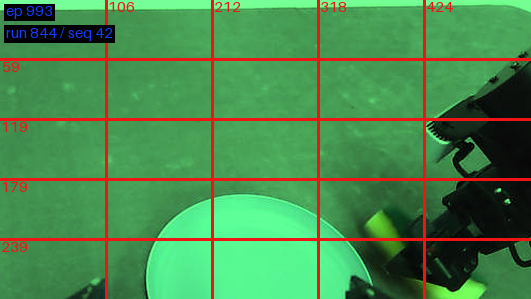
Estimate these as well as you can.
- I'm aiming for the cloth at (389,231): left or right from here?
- right
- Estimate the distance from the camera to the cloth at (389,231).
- 0.469 m
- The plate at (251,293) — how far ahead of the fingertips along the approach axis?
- 0.262 m
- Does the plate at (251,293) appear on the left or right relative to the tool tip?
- right
